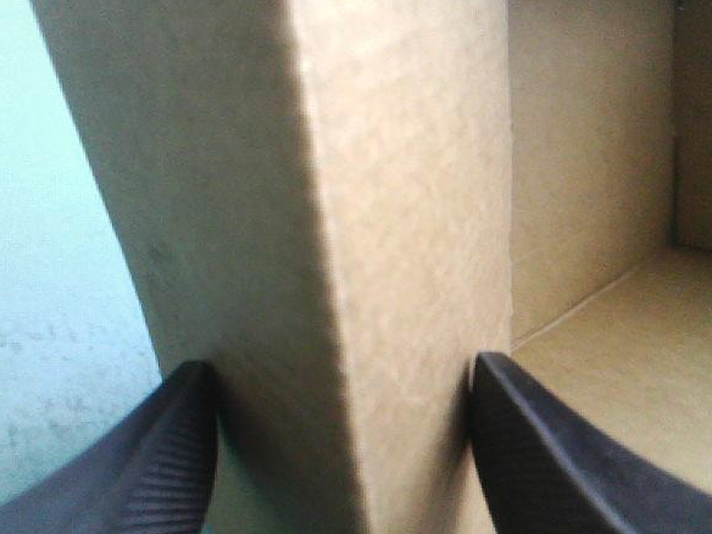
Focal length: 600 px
What's the depth to the box at (356, 223)? Report lengths in cm. Answer: 7.5 cm.
Estimate how far from the lens the spot at pixel (93, 67) is. Report lengths in cm. Answer: 10.5 cm.
what's the gap in depth from the spot at pixel (400, 402) to the spot at pixel (31, 281)
Report lengths in cm. Answer: 25.8 cm.
Report the depth value at the spot at pixel (463, 76). Report lengths in cm. Answer: 10.5 cm.
does the bench at (39, 223) sit closer to the lens than the spot at pixel (378, 53) does
Answer yes or no. Answer: No.
What's the range from the camera to the spot at pixel (172, 335)? Report lengths in cm. Answer: 13.1 cm.
Please tell me the depth of the spot at pixel (14, 257) as seen from the camera. Report lengths in cm. Answer: 35.4 cm.
